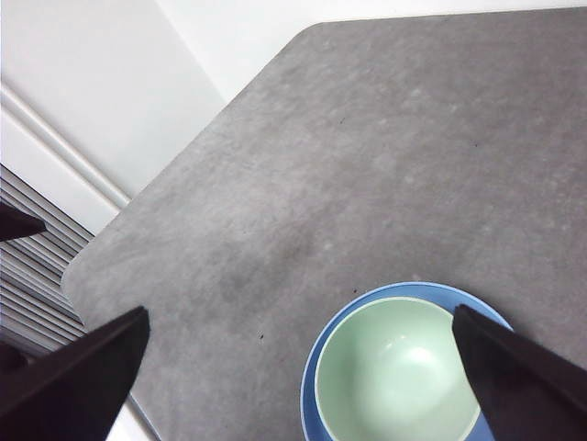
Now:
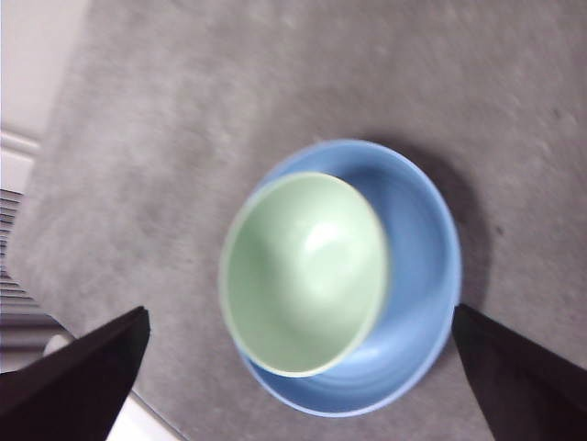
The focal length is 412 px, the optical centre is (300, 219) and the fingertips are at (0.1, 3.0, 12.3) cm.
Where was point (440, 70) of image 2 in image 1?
[535, 260]
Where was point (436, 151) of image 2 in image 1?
[522, 320]
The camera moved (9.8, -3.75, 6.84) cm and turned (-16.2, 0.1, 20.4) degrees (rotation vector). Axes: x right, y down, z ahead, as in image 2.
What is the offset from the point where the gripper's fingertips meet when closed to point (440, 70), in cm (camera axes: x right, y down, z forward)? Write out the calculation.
Same point in image 1: (535, 260)
Lens distortion: small
With the camera's turn undone = (535, 260) rotated by (16.2, -0.1, -20.4) degrees = (522, 56)
Shift in x = 522 − 440 = 82 px
Pixels from centre = 522 − 300 = 222 px
Depth = (focal length × move right − pixels from centre × move ahead) / shift = (412 × 9.8 − 222 × 6.84) / 82 = (4037.6 − 1518.48) / 82 = 2519.12 / 82 = 30.7 cm
Right of the camera ≈ 10.3 cm
Down from the camera ≈ -11.0 cm
From the fingertips = (right, down, depth) − fingertips = (10.3, -11.0, 30.7) − (0.1, 3.0, 12.3) = (10.2, -14.0, 18.4) cm
Between the fingers? no
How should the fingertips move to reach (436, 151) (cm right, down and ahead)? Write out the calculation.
Same point in image 1: (522, 320)
Lens distortion: small
With the camera's turn undone = (522, 320) rotated by (16.2, -0.1, -20.4) degrees = (521, 121)
Shift in x = 521 − 436 = 85 px
Pixels from centre = 521 − 300 = 221 px
Depth = (focal length × move right − pixels from centre × move ahead) / shift = (412 × 9.8 − 221 × 6.84) / 85 = (4037.6 − 1511.64) / 85 = 2525.96 / 85 = 29.7 cm
Right of the camera = (x − centre x) × depth / focal length = (436 − 300) × 29.7 / 412 = 9.8 cm
Down from the camera = (y − centre y) × depth / focal length = (151 − 219) × 29.7 / 412 = -4.9 cm
From the fingertips = (right, down, depth) − fingertips = (9.8, -4.9, 29.7) − (0.1, 3.0, 12.3) = (9.7, -7.9, 17.4) cm
Between the fingers? no
